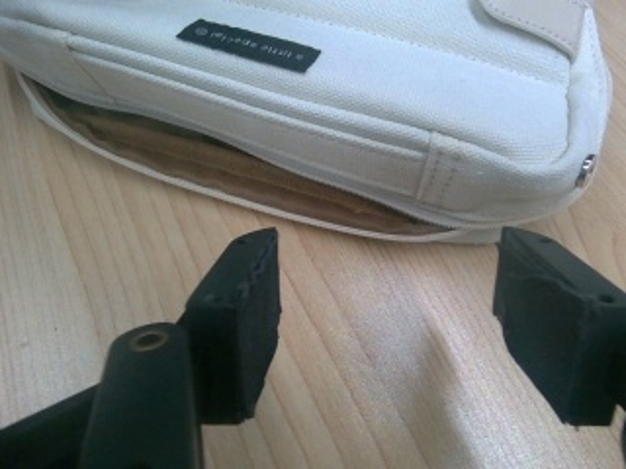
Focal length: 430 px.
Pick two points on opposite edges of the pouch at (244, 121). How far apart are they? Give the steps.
True size: about 19.7 cm
Opposite edges: (47, 121), (605, 121)
Size in the image = 605 - 47 = 558 px
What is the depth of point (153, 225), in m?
0.16
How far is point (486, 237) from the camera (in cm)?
15.2
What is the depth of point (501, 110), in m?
0.12
